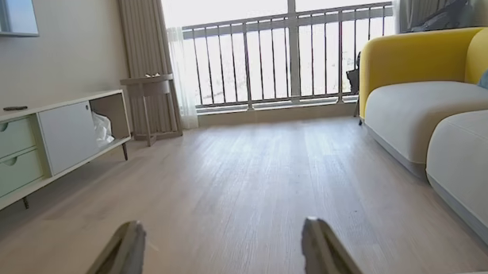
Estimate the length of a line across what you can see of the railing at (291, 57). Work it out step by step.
True size ~ 76.3 cm
Endpoints: (286, 14), (296, 101)
Size in the image = sqrt((296 - 286)**2 + (101 - 14)**2) = 88 px
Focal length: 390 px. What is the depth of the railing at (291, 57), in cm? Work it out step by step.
Depth = focal length * true size / size in the image = 390 * 76.3 / 88 = 338.1 cm
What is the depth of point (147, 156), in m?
2.79
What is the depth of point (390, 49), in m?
2.46
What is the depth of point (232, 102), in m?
3.72
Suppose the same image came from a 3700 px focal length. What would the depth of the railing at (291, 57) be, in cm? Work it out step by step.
Depth = focal length * true size / size in the image = 3700 * 76.3 / 88 = 3208.1 cm
